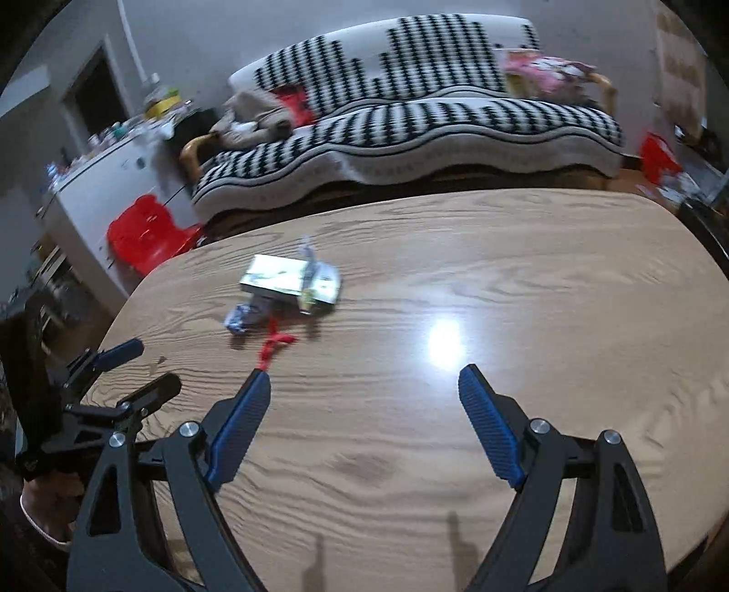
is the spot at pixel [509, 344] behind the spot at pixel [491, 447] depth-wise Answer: Yes
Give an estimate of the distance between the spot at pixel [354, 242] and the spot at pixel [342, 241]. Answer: 1.8 cm
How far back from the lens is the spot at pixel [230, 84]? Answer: 103.6 cm
